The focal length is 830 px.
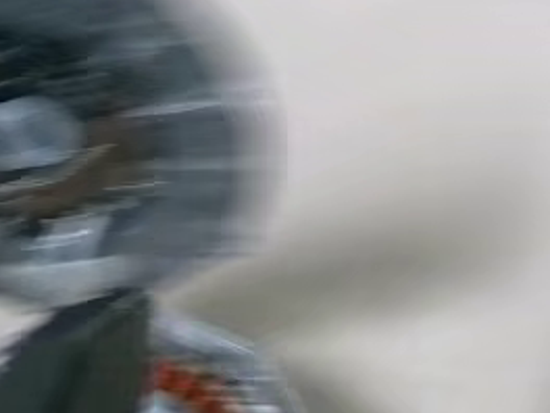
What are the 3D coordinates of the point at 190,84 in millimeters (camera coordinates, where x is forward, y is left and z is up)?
(138, 14, 20)

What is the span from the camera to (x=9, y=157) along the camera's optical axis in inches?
6.08

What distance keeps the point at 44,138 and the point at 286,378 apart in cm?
8.0

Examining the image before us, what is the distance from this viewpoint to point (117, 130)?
148 mm

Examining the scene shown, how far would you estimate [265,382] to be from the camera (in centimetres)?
17.2

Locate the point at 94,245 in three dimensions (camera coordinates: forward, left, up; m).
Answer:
(0.165, 0.036, -0.008)

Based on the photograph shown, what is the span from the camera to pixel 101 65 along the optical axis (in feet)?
0.46

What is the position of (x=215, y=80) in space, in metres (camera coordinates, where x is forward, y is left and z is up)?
(0.137, 0.010, 0.021)

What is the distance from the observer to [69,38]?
136 millimetres

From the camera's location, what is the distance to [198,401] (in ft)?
0.56

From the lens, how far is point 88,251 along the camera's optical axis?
6.54 inches

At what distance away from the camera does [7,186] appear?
0.521 feet

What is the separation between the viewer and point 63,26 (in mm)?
134
